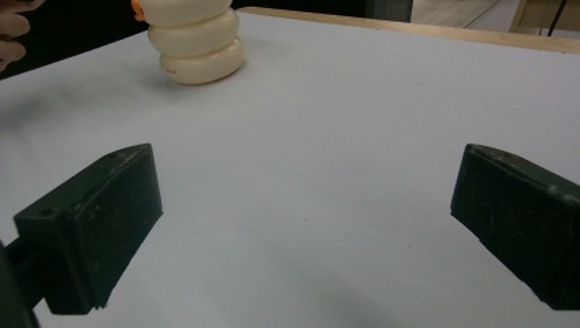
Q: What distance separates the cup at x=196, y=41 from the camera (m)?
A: 0.306 m
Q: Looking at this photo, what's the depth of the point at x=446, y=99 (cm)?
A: 25.5 cm
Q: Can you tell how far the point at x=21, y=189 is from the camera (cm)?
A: 24.1 cm
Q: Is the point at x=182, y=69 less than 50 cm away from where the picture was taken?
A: Yes
